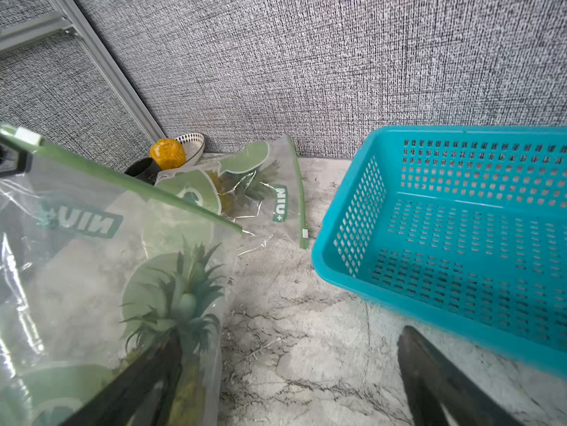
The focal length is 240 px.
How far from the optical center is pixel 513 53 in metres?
0.31

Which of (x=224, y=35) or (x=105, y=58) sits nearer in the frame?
(x=224, y=35)

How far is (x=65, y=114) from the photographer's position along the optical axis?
67.5cm

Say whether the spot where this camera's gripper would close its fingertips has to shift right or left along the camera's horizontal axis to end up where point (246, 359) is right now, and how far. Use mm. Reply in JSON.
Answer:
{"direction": "left", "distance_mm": 53}

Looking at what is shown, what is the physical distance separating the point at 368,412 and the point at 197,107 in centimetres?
74.7

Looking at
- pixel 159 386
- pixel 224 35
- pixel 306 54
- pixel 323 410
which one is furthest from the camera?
pixel 224 35

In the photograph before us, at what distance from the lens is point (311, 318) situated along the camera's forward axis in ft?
1.09

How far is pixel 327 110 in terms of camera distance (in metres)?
0.51

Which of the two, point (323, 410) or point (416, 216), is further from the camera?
point (416, 216)

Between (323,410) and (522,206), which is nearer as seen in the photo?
(323,410)

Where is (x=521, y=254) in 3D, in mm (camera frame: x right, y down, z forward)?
(300, 48, 289)

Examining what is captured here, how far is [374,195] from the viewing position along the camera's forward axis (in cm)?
36.8

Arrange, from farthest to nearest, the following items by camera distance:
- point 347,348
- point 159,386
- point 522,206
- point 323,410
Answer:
point 522,206, point 347,348, point 323,410, point 159,386

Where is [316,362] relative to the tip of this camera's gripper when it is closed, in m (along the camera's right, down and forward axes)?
(0.038, 0.123, 0.198)

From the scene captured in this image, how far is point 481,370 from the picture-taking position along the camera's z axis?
0.24 metres

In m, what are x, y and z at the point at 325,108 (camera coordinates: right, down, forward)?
(0.092, -0.213, 0.508)

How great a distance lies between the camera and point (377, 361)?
0.900ft

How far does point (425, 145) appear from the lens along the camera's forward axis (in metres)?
0.34

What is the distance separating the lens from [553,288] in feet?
0.85

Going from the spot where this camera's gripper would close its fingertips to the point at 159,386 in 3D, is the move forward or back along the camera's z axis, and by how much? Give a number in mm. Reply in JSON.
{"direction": "back", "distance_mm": 20}

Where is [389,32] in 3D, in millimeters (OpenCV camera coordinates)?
(169, -267, 366)

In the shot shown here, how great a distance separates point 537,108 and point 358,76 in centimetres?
27.3

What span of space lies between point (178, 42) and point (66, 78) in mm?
352

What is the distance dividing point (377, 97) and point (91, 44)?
790 millimetres

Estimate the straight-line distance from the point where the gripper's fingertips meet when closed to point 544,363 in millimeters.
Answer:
187

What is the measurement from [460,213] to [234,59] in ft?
1.74

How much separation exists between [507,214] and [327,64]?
14.73 inches
